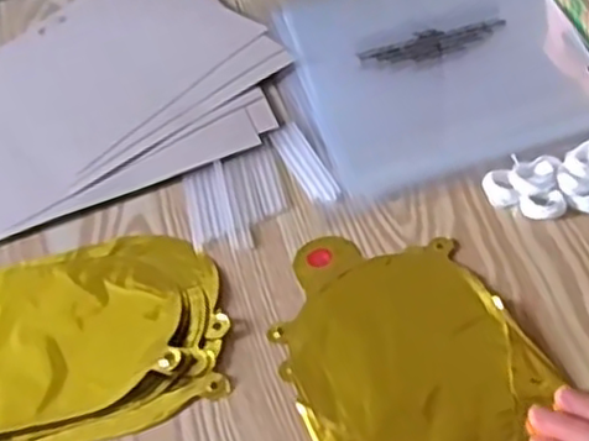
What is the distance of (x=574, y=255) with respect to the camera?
484 mm

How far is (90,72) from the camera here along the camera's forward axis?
27.20 inches

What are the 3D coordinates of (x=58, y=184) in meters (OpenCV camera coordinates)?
(-0.161, -0.024, 0.618)

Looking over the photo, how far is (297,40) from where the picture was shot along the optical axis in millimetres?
668

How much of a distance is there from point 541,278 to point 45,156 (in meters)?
0.370

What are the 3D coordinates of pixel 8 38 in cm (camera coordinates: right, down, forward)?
(-23.3, -15.1, 74.6)

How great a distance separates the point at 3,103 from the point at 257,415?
0.359m

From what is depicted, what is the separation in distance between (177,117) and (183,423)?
9.98 inches

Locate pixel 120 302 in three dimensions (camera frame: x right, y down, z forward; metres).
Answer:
(-0.103, 0.051, 0.529)

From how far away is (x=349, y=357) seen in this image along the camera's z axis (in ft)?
1.536

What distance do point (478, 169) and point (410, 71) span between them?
11.3cm

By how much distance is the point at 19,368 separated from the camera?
512 millimetres

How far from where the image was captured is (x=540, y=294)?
471mm

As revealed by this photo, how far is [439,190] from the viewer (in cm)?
54.0

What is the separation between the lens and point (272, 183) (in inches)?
22.63

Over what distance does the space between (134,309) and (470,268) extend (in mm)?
206

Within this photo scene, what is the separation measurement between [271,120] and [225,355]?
195 mm

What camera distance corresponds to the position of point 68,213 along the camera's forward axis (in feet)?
1.967
